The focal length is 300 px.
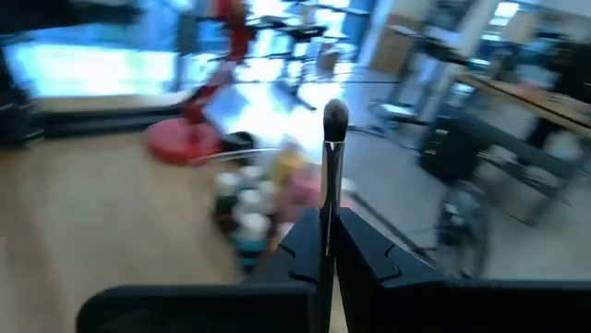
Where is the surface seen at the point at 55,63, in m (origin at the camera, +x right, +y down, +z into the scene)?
(-2.057, -0.859, 2.480)

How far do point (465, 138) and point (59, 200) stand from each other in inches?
106.08

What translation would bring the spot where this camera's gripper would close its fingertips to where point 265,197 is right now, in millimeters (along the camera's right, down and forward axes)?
(-59, 24, 298)

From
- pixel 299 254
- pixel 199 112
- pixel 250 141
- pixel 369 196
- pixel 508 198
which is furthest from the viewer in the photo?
pixel 508 198

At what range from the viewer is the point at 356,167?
2.472 m

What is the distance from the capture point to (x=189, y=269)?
395mm

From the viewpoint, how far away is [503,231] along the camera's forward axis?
222.8cm

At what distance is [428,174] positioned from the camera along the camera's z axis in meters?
2.712

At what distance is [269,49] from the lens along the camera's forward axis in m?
3.861

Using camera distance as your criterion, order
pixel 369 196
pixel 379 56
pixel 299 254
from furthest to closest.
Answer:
pixel 379 56 → pixel 369 196 → pixel 299 254

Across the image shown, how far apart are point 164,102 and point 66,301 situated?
504 millimetres

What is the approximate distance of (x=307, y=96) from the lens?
3.458 m

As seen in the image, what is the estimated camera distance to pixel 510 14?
7.517 ft

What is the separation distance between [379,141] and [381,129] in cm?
35.6

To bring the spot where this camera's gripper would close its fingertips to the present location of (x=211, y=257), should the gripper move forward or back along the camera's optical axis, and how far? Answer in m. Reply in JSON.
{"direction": "forward", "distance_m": 0.310}

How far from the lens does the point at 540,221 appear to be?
2.516 meters

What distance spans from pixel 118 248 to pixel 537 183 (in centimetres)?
310.3

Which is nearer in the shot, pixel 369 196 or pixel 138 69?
pixel 369 196

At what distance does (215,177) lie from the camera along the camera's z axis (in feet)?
1.857

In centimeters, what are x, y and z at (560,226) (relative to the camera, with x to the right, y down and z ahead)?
(222.9, 51.7, 255.5)

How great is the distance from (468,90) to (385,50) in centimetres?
207.2

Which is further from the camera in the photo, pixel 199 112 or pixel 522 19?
pixel 522 19

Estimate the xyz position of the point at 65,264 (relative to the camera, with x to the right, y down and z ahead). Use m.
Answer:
(-0.285, 0.118, 0.357)

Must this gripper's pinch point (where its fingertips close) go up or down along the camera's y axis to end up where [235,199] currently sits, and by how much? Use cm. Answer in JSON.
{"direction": "down", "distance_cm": 2.8}

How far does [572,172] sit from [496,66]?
1068 mm

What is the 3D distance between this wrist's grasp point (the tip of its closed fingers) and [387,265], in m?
0.047

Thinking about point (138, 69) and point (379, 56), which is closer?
point (138, 69)
